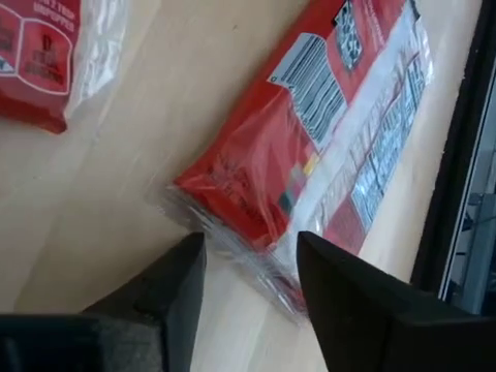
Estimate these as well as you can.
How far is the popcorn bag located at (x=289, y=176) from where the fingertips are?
Something like 2.8 cm.

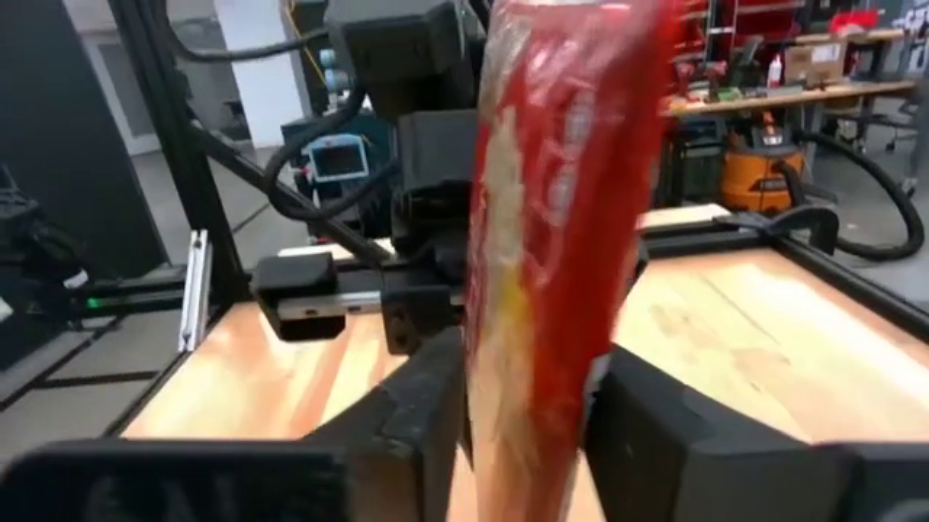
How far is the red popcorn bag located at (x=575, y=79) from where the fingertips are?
Something like 6.3 cm.

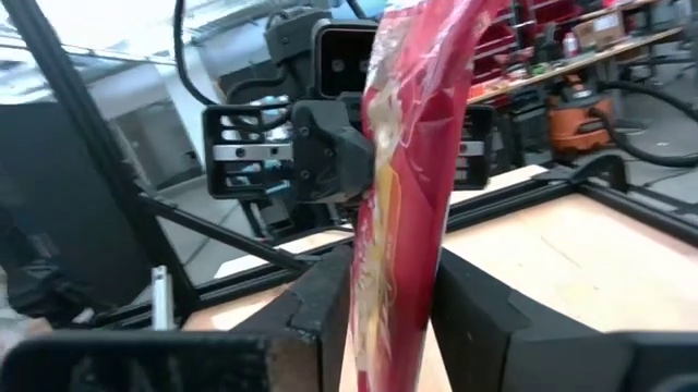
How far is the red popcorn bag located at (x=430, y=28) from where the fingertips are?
Something like 6.5 cm.

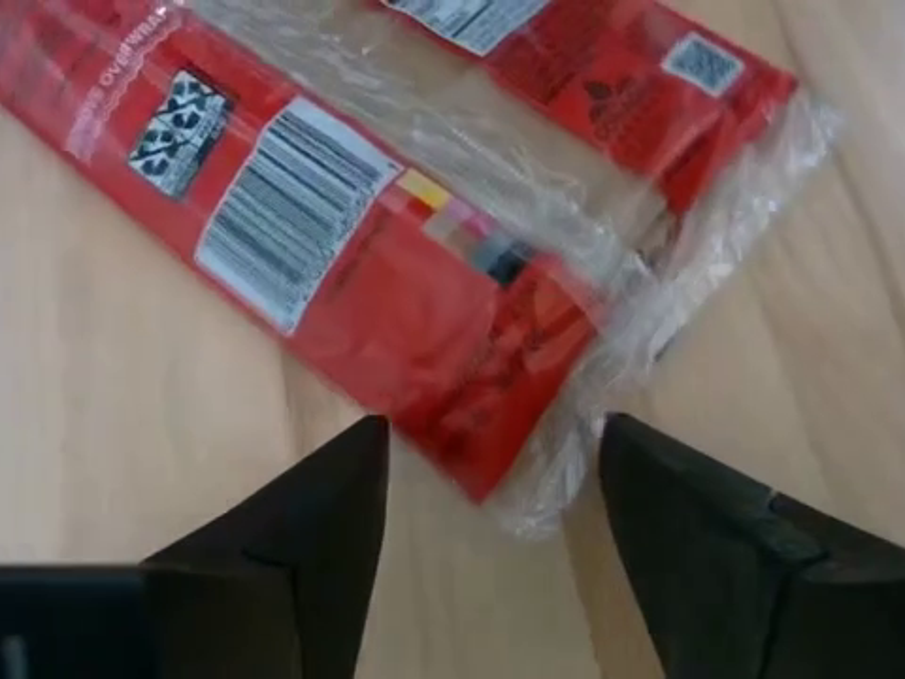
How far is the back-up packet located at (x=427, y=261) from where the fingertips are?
Something like 3.6 cm.

